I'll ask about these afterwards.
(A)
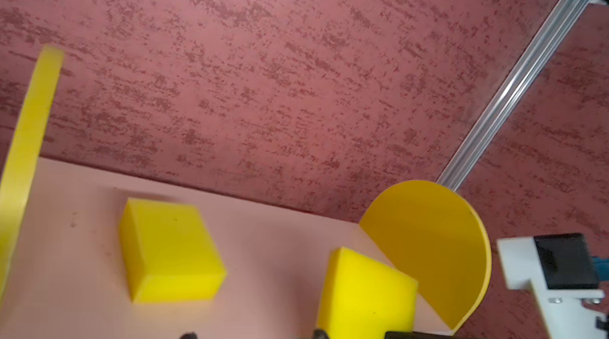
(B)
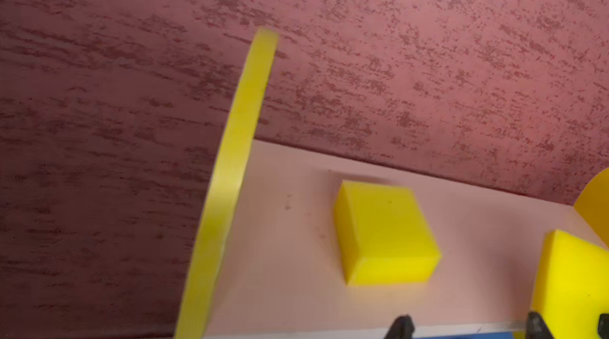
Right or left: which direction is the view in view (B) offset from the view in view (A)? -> left
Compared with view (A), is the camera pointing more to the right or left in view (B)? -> left
